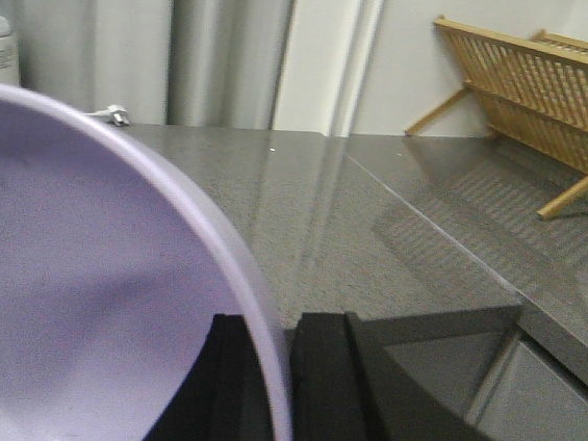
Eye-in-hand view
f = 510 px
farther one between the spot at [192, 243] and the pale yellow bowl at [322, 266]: not in this picture
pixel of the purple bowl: [66, 314]
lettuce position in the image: lettuce not found
